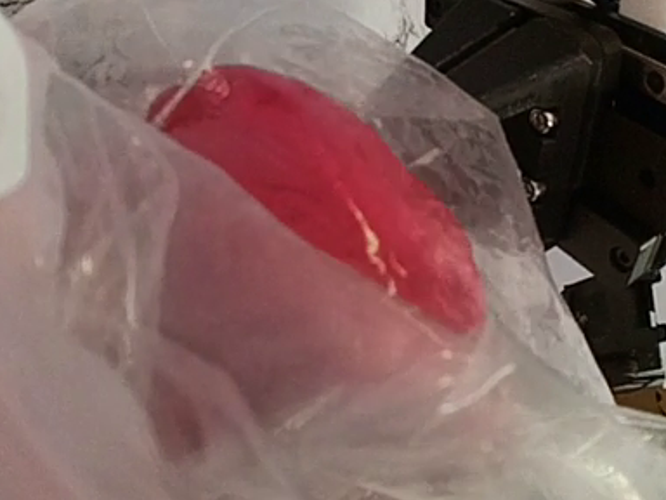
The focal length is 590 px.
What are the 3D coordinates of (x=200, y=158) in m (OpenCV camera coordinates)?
(-0.020, -0.014, 0.087)

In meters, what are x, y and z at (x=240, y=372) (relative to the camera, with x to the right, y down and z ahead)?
(-0.013, 0.017, 0.081)

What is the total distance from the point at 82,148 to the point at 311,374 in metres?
0.05

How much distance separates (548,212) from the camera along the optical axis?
0.15 m

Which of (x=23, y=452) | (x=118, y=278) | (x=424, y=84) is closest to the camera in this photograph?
(x=23, y=452)

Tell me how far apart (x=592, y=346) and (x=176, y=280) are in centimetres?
41.5

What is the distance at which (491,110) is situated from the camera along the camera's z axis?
5.05 inches

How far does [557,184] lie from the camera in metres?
0.15

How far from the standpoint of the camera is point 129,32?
0.12m

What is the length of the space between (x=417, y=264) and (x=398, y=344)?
0.01 meters

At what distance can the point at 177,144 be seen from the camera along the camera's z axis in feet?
0.29

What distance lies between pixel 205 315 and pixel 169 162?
24 millimetres

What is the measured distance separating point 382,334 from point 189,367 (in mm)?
28

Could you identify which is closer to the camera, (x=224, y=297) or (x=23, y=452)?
(x=23, y=452)

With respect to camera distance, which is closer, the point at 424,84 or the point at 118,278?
the point at 118,278

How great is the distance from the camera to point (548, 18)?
134 mm

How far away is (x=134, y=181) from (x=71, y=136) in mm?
13

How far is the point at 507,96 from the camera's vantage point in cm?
12.8

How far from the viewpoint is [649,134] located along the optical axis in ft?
0.44

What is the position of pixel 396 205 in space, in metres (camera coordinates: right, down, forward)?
(0.009, -0.007, 0.087)

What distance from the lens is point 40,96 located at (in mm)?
84

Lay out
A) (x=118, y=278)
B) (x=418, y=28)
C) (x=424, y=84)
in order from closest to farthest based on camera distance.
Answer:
1. (x=118, y=278)
2. (x=424, y=84)
3. (x=418, y=28)

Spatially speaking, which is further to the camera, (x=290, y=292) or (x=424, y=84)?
(x=424, y=84)
